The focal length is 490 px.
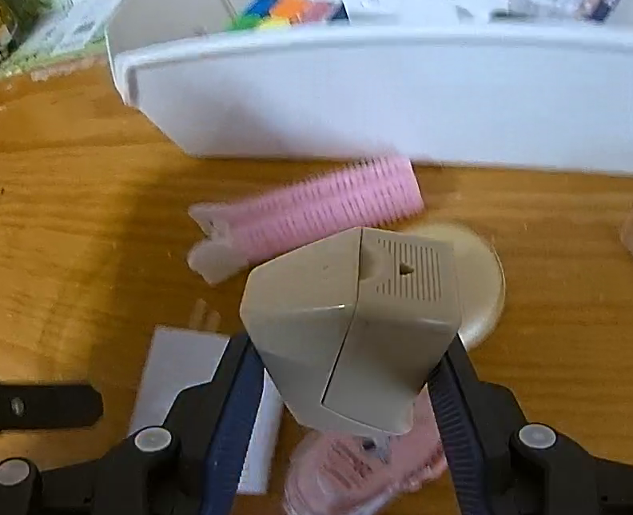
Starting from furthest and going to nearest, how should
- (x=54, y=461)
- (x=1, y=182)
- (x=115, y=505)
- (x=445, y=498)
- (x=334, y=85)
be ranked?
(x=1, y=182)
(x=54, y=461)
(x=334, y=85)
(x=445, y=498)
(x=115, y=505)

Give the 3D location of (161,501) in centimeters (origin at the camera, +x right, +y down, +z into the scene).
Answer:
(-2.4, 3.8, 6.7)

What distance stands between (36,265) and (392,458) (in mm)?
246

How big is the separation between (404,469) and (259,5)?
222 mm

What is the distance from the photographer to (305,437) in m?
0.184

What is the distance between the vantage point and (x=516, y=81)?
15.2cm

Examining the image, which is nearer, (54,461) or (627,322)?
(627,322)

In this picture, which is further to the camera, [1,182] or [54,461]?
[1,182]

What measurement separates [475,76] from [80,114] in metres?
0.306

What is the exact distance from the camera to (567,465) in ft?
0.214

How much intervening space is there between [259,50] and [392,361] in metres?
0.126

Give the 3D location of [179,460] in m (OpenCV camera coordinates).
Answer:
(-0.023, 0.033, 0.074)

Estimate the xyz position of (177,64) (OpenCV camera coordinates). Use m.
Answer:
(-0.058, -0.078, 0.186)

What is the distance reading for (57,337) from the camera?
248 millimetres

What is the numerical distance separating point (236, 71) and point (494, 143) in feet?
0.358

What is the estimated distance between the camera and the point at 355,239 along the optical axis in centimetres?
10.6

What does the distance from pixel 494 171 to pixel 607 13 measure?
0.101 meters

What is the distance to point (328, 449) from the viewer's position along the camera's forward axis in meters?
0.162

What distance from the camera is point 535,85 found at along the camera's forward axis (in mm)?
150

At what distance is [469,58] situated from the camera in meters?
0.148

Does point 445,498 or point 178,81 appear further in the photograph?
point 178,81

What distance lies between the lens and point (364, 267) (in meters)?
0.100

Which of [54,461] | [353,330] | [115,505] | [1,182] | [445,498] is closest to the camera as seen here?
[115,505]
